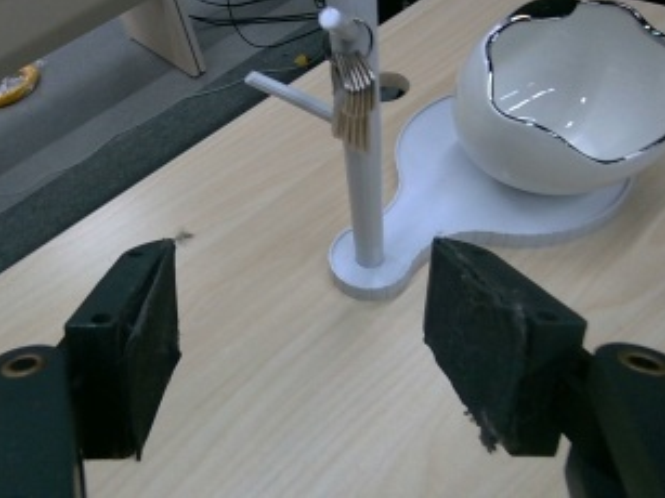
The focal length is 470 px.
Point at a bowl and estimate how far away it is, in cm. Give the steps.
Pixel: (577, 81)
Endpoints: (509, 183), (634, 12)
Size in the image = √((634 − 509)² + (183 − 12)²) = 212 px
Real size ≈ 13.9 cm
Depth = focal length × real size ÷ size in the image = 470 × 13.9 ÷ 212 = 30.8 cm
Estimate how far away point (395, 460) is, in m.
0.262
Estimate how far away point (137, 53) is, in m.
1.756
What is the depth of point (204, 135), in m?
1.395
